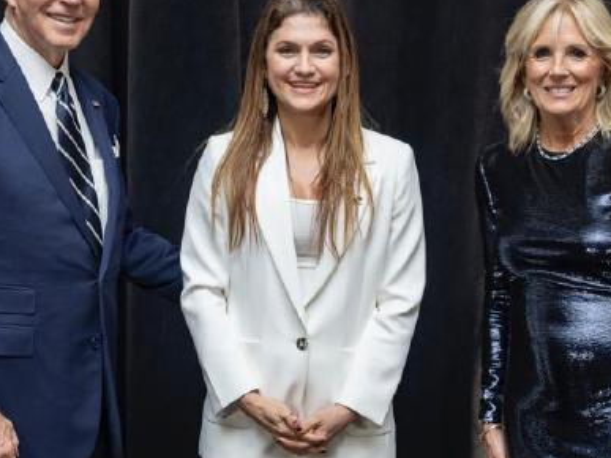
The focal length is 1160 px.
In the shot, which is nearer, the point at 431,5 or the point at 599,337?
the point at 599,337

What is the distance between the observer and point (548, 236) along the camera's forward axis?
82.6 inches

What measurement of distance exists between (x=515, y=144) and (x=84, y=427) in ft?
3.19

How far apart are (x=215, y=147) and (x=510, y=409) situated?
2.50ft

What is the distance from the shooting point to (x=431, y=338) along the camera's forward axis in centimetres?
318

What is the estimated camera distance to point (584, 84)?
2.08 meters

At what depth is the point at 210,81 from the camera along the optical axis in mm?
3085

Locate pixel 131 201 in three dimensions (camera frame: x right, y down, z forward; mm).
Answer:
(-465, -74, 3084)

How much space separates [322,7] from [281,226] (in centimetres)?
42

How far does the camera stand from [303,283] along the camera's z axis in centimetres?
216

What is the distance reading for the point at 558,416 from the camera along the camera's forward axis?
6.99ft

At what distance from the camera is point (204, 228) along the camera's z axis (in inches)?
87.4

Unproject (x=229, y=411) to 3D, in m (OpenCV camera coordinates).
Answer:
(-0.14, 0.35, 2.19)

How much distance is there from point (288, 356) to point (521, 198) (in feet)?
1.71

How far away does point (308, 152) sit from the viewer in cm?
225

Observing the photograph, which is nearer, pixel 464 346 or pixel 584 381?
pixel 584 381

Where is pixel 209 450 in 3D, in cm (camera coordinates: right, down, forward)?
(-19, 43, 224)

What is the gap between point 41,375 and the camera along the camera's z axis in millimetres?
2108

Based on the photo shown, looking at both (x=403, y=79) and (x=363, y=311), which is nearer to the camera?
(x=363, y=311)

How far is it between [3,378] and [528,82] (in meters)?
1.10

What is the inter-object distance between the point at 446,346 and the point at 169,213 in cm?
84
